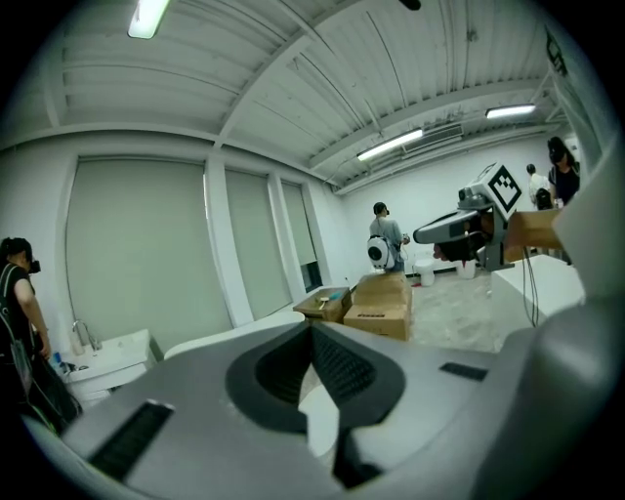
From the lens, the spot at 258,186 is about 2.07 m away.
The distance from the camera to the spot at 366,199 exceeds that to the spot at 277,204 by 1.40 m.
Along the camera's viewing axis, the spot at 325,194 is 3.31 m out.
